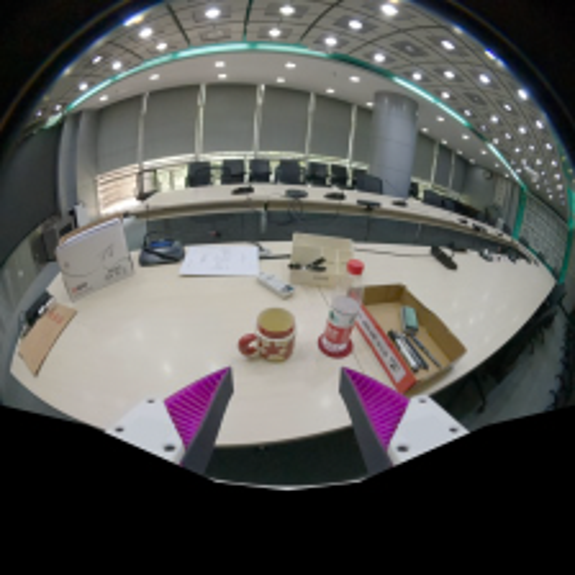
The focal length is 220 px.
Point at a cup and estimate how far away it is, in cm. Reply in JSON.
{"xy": [273, 337], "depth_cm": 43.9}
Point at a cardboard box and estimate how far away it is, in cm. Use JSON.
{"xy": [381, 314], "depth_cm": 64.7}
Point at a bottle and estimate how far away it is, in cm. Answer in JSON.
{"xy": [347, 296], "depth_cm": 41.6}
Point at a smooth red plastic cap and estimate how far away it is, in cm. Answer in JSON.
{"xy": [355, 265], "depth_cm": 38.6}
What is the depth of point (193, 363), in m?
0.452
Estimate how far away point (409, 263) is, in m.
0.997
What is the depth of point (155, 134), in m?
3.372
